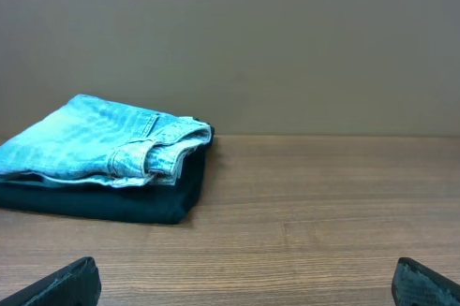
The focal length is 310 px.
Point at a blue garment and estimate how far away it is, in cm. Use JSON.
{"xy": [118, 144], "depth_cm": 40.2}
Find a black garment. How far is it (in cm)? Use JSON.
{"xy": [149, 203], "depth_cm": 37.6}
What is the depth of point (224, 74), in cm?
56.8
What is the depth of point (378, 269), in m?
0.330
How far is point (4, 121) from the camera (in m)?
0.589
